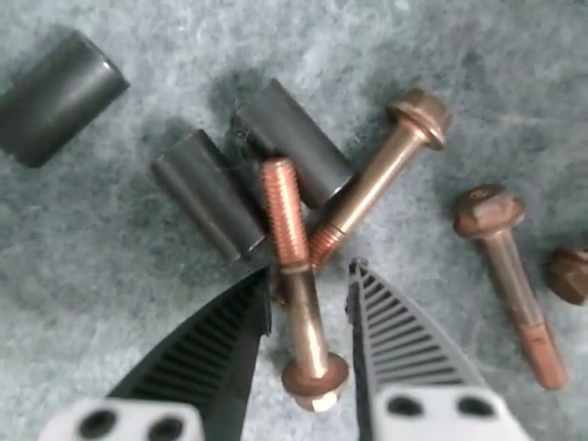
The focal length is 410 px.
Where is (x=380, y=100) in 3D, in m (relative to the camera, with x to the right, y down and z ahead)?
(0.027, -0.037, 0.128)

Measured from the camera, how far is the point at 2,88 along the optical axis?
118 millimetres

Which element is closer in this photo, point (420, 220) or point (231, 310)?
point (231, 310)

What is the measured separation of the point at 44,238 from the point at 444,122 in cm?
12.1

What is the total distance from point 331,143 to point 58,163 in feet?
0.261

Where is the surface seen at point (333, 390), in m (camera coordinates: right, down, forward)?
(0.012, 0.049, 0.121)

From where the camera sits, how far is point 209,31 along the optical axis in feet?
0.397

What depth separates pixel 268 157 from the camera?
11.5 centimetres

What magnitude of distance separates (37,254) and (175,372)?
67 mm

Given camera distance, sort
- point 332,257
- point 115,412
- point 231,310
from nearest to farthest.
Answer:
point 115,412
point 231,310
point 332,257

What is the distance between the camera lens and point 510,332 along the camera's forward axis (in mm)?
141

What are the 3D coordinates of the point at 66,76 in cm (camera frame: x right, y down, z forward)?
(-5.9, -3.8, 10.8)

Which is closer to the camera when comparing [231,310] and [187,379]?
[187,379]

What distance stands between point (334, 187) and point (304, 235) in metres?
0.016

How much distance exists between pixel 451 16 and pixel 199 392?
12.6 centimetres

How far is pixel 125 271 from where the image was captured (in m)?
0.126

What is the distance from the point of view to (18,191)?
121 millimetres

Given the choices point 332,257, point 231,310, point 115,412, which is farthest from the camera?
point 332,257

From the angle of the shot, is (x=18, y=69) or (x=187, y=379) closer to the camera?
(x=187, y=379)

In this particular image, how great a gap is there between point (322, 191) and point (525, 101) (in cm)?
7.3

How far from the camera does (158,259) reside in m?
0.127

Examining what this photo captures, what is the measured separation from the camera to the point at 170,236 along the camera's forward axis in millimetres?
127

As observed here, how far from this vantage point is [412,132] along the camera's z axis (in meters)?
0.119
